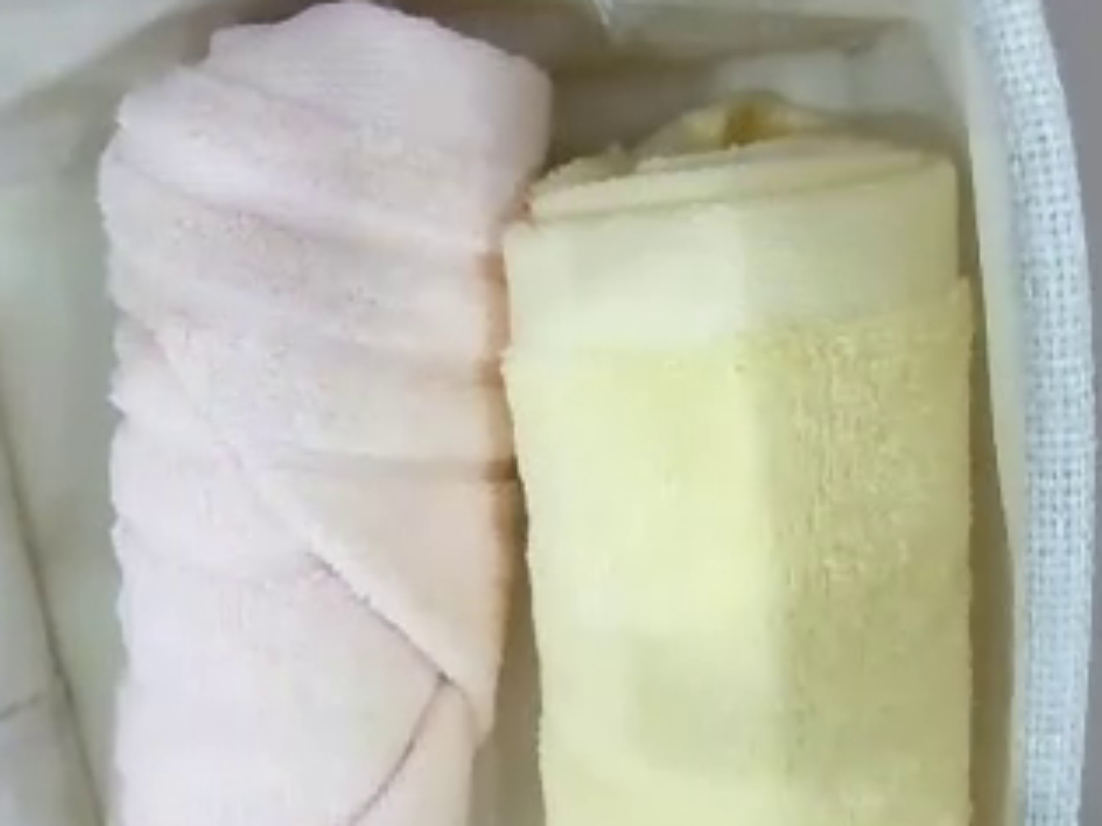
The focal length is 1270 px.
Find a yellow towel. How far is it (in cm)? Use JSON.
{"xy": [743, 302], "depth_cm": 17.3}
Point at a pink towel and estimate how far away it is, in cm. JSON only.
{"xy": [306, 190], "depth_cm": 19.2}
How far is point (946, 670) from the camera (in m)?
0.188
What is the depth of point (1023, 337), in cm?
11.8
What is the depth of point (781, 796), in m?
0.193
